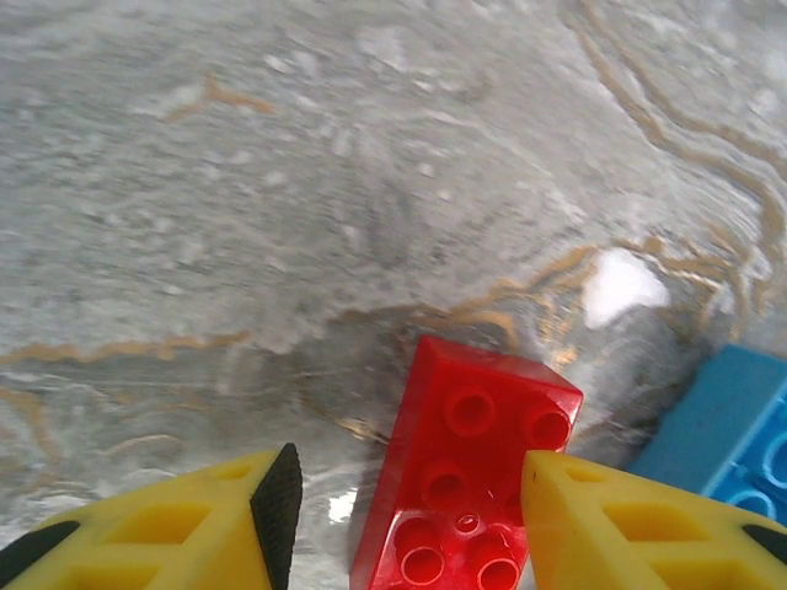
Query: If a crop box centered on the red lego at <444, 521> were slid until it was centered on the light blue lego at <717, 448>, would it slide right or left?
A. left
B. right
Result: B.
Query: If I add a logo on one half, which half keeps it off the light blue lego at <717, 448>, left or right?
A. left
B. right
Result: A.
